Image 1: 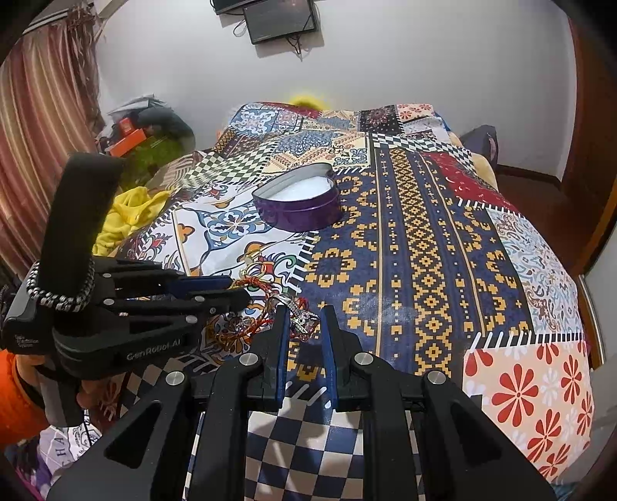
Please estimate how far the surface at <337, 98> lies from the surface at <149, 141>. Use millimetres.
1294

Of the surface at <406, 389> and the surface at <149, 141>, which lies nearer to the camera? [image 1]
surface at <406, 389>

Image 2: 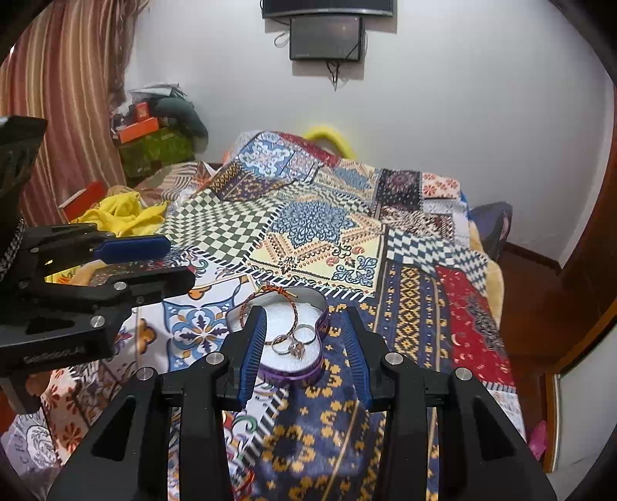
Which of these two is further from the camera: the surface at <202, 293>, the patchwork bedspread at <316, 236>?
patchwork bedspread at <316, 236>

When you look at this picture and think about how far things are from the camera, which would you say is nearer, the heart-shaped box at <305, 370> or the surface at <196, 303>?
heart-shaped box at <305, 370>

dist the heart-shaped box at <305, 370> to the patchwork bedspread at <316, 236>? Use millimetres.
204

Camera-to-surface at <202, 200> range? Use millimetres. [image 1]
322

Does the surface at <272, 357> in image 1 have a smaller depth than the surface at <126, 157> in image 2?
Yes.

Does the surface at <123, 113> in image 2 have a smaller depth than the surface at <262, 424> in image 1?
No.

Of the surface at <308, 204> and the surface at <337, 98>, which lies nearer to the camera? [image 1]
surface at <308, 204>

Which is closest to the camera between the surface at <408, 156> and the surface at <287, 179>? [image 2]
surface at <287, 179>

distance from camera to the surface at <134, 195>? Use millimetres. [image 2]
602

